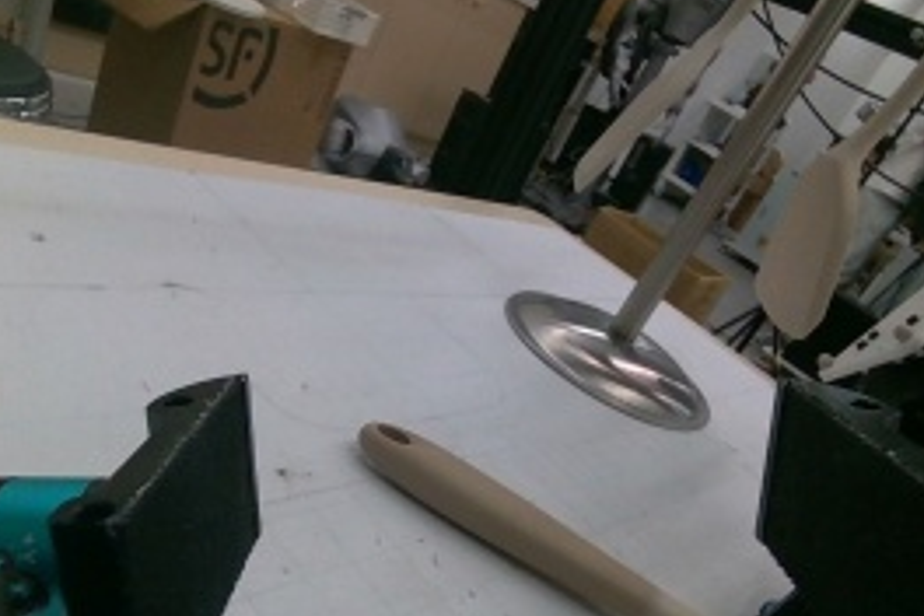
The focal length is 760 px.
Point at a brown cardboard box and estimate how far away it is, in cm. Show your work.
Location: (218, 85)
Opposite edges: (105, 48), (332, 88)
Size in pixels = sqrt((332 - 105)**2 + (88 - 48)**2) = 230 px
Real size ~ 55.0 cm
Distance from the camera = focal length * real size / size in pixels = 760 * 55.0 / 230 = 181.7 cm
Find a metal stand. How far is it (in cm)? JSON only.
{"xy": [589, 344], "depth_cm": 47.2}
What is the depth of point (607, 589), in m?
0.265
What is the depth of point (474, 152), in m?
1.546
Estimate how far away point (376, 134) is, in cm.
256.0
